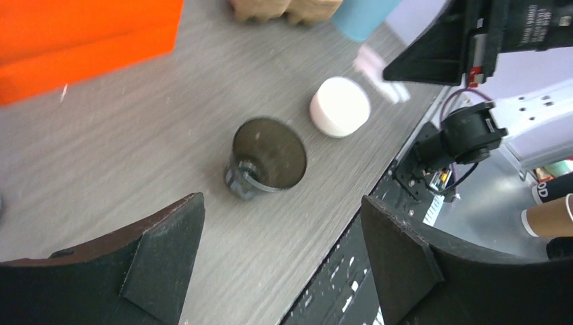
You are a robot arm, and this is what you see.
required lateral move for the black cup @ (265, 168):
Left.
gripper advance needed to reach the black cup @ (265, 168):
0.170 metres.
